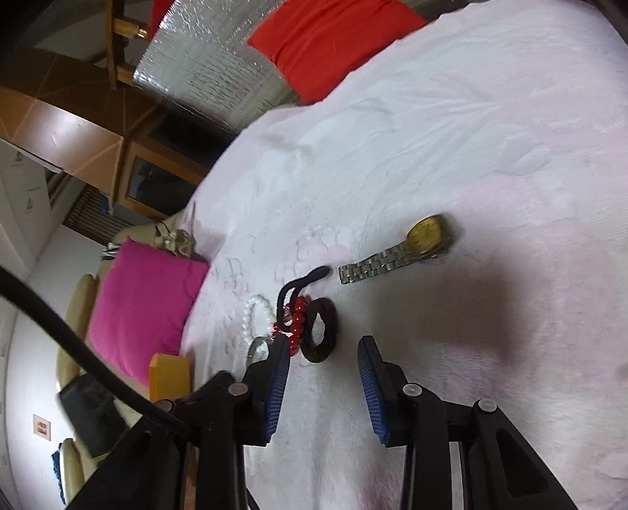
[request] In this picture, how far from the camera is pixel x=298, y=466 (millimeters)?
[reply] 144 mm
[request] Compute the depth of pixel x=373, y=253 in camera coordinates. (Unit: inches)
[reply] 7 in
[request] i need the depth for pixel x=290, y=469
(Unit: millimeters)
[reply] 148 mm
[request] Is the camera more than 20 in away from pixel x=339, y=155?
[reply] no
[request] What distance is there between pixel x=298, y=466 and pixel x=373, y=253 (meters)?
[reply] 0.17 m
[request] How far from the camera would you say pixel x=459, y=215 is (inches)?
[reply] 5 in
